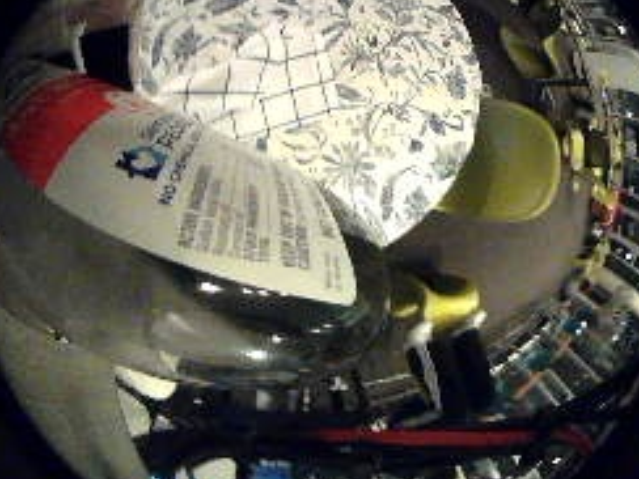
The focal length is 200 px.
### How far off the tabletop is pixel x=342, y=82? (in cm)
about 0.0 cm

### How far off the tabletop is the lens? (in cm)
about 37.3 cm

